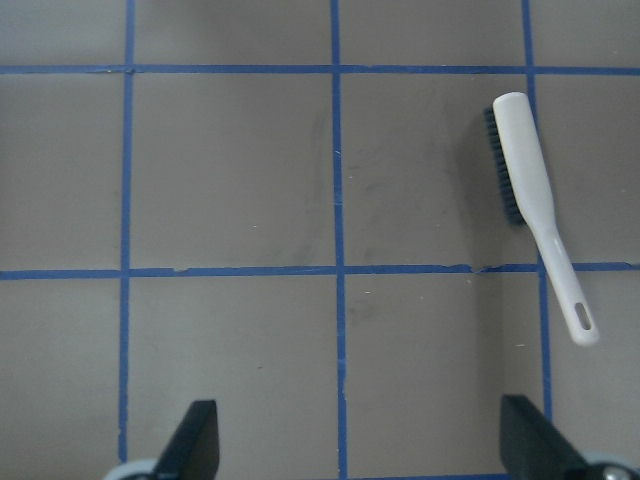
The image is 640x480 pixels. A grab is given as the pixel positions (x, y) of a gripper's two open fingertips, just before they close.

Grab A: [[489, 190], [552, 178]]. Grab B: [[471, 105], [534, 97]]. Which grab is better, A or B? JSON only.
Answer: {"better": "A", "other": "off_balance"}

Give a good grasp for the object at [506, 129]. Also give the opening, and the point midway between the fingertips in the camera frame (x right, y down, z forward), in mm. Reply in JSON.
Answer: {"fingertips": [[498, 223], [561, 210]], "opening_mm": 75, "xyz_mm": [230, -23, 521]}

